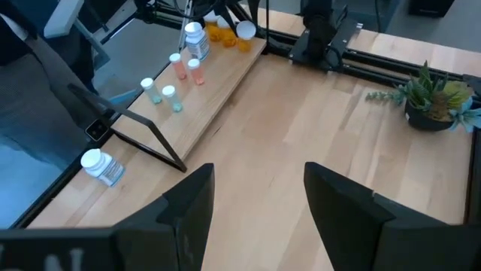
How much reach is still needed along the approach axis to get level with the cap seen at (169, 89)? No need to be exact. -> ~404 millimetres.
Based on this wrist cam shot, is the cap seen at (169, 89) left of where the TCP is now? -> Yep.
